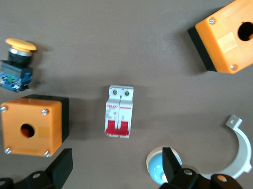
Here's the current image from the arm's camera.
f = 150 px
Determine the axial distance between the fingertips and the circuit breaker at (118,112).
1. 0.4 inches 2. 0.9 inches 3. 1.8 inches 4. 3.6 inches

3.

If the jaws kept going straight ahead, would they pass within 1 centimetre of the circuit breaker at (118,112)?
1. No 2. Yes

1.

